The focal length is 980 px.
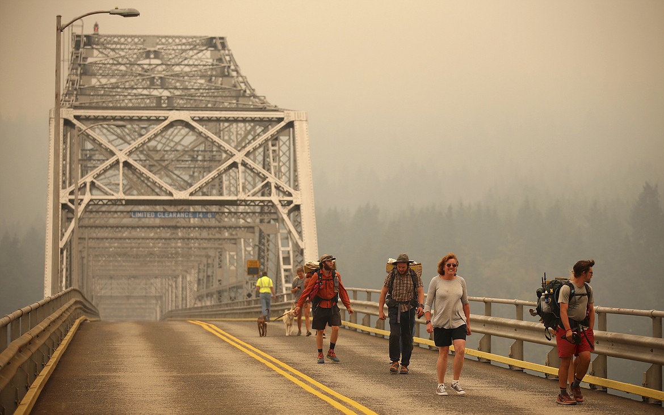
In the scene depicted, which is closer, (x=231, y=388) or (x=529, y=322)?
(x=231, y=388)

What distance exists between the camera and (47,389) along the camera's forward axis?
41.9 feet

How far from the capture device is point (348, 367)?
15.9 meters

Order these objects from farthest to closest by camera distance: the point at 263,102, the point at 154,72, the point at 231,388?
the point at 154,72 > the point at 263,102 > the point at 231,388

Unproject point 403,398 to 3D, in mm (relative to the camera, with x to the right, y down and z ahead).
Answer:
(876, 2349, 12039)

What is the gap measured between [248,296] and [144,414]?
49928 mm

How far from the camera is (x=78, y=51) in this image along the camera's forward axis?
6681 centimetres

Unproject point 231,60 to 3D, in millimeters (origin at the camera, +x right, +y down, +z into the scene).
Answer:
(-6832, -9949, 66375)

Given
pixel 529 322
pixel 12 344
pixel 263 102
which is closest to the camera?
pixel 12 344

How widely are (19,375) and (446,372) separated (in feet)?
22.7

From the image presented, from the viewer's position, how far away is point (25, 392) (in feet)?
37.9

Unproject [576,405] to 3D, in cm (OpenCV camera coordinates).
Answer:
(287, 233, 1151)

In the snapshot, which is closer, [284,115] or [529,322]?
[529,322]

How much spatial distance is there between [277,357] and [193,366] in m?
2.18

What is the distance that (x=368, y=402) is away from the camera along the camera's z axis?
1162 centimetres

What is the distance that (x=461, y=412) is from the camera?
35.5 feet

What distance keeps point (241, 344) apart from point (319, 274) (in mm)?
4868

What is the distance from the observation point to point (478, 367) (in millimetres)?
16422

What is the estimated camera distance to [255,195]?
50.8 m

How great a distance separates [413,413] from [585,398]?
2.67 metres

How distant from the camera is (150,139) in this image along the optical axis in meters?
49.1

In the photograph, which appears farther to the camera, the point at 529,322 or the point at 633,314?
the point at 529,322

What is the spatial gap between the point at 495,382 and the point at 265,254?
4549 cm
